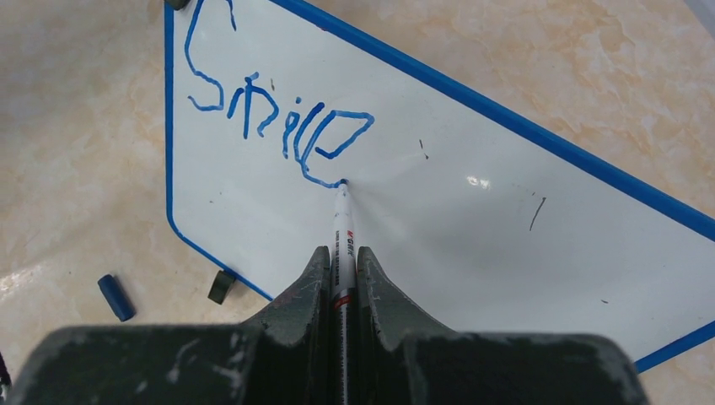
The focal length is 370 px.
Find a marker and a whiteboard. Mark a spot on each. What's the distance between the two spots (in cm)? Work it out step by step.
Marker: pixel (343, 280), depth: about 10.4 cm
Whiteboard: pixel (519, 236), depth: about 17.6 cm
Difference in the image plane: about 8.3 cm
Depth difference = 17.6 - 10.4 = 7.2 cm
Distance = sqrt(difference in the image plane^2 + depth difference^2) = sqrt(8.3^2 + 7.2^2) = 11.0 cm
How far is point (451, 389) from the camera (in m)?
0.030
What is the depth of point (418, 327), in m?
0.071
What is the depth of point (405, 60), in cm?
15.6
